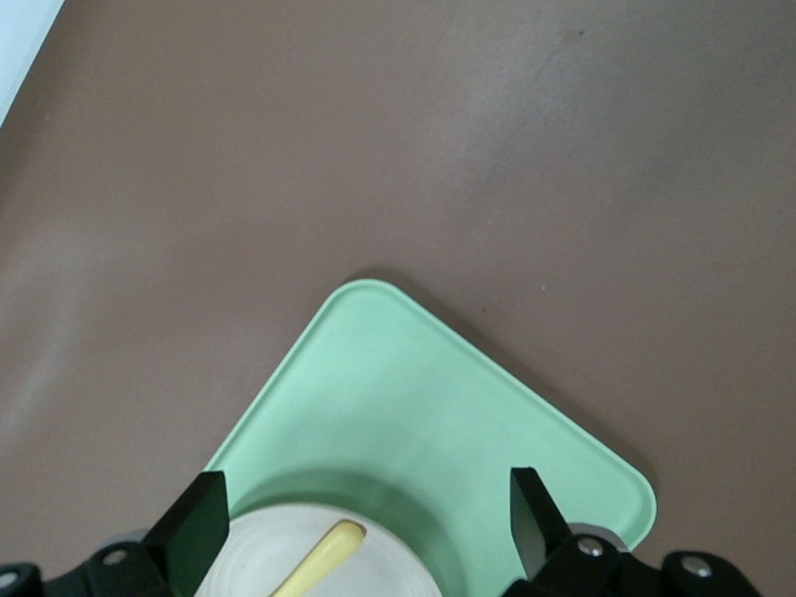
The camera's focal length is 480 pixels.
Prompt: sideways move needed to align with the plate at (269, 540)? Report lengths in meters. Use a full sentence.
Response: The lateral move that lines the hand up with the plate at (269, 540) is 0.085 meters left.

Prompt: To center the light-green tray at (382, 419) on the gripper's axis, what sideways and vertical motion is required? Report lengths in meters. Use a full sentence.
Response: To line the gripper up with the light-green tray at (382, 419) in its own frame, it should move 0.001 meters left and 0.043 meters down.

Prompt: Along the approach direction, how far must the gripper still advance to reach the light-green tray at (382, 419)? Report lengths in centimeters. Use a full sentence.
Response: The approach depth from the fingertips to the light-green tray at (382, 419) is about 16.9 centimeters.

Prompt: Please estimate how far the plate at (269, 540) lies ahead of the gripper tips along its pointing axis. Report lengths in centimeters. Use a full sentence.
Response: Looking down the gripper's axis, the fingertips are behind the plate at (269, 540) by 17.5 centimeters.

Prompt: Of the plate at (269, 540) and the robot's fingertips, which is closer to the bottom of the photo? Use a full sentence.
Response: The plate at (269, 540) is closer to the bottom edge than the robot's fingertips.

